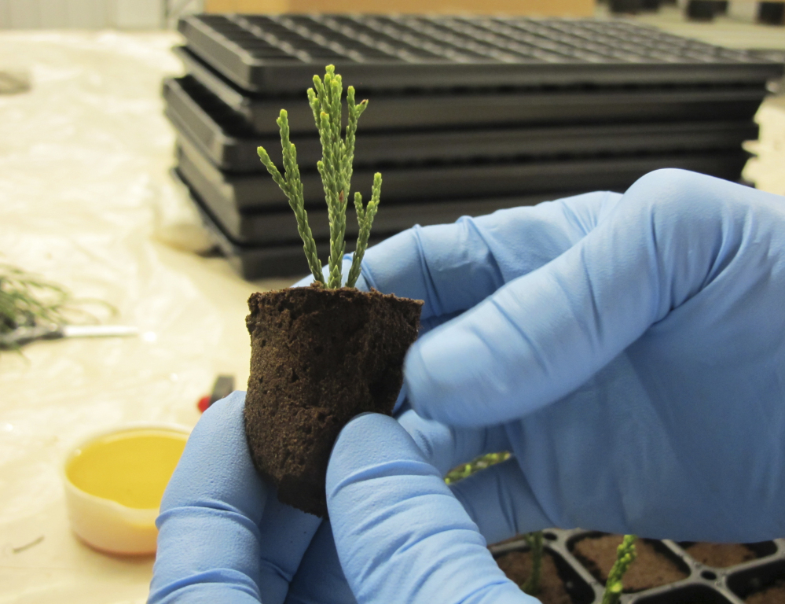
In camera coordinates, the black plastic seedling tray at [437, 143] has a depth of 0.833m.
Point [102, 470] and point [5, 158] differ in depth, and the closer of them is point [102, 470].
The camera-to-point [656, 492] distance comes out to 0.539m.
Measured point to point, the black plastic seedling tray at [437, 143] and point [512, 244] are 0.270m apart.
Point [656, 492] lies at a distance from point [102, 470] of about 0.320m.
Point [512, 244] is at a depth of 0.583m.
